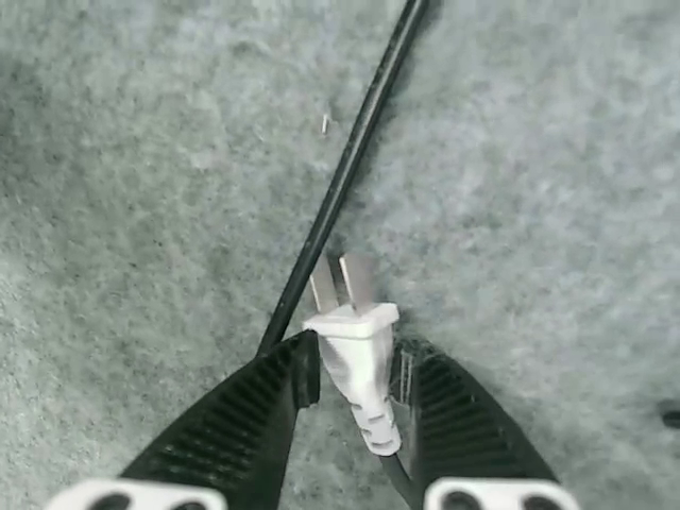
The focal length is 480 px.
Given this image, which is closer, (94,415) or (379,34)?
(379,34)

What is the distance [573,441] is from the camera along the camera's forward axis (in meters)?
0.125

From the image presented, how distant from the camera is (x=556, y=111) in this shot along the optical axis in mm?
106

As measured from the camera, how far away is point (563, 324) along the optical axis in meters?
0.118

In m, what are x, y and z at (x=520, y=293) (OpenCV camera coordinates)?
(0.043, 0.010, 0.120)

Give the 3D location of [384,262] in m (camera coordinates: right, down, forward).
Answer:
(0.010, 0.002, 0.130)

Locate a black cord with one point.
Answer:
(357, 158)

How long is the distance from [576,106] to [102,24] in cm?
13.0

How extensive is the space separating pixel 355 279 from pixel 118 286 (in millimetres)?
89

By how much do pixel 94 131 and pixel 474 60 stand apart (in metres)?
0.115

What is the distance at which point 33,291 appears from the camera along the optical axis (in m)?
0.179

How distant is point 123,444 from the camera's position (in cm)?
18.5

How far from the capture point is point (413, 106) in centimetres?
11.6

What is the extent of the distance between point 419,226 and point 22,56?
137mm

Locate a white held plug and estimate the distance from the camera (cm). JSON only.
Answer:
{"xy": [355, 336], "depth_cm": 11.8}

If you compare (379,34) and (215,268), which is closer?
(379,34)

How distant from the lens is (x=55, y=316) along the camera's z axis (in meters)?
0.179

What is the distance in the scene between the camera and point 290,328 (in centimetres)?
14.4

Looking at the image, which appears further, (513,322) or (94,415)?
(94,415)
